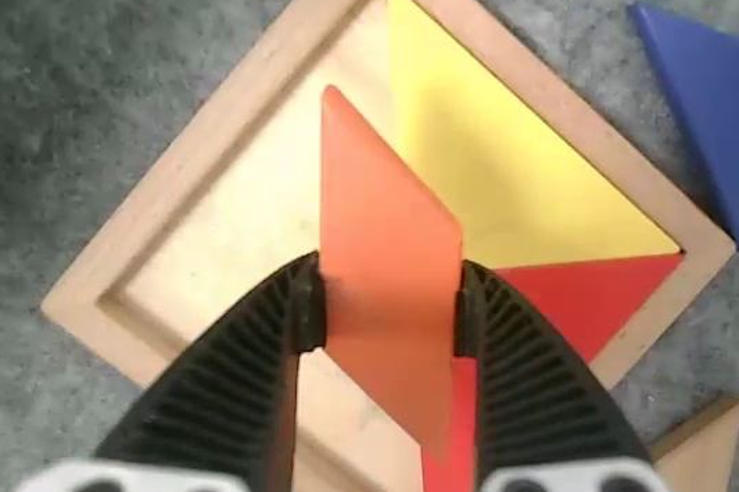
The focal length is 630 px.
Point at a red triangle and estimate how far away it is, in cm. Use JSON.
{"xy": [588, 291], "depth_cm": 15.7}
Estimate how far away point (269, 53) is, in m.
0.15
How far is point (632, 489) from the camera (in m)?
0.07
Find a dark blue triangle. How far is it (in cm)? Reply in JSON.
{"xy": [734, 97], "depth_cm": 15.2}
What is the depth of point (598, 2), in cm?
15.6
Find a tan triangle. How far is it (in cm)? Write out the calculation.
Position in the image: (699, 437)
Edge pixels: (656, 442), (734, 459)
Size in pixels = sqrt((734 - 656)**2 + (459 - 442)**2) = 80 px
Real size ~ 2.1 cm
Distance = focal length * real size / size in pixels = 630 * 2.1 / 80 = 16.5 cm
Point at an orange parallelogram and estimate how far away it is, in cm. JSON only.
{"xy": [381, 223], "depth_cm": 12.2}
